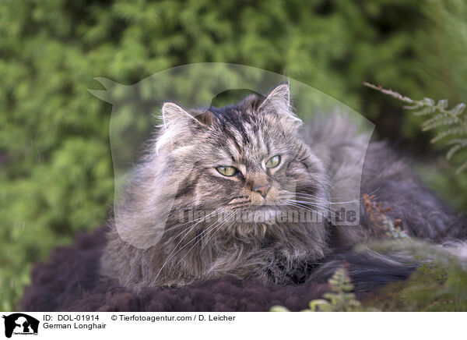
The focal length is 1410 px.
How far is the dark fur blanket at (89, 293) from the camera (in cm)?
128.0
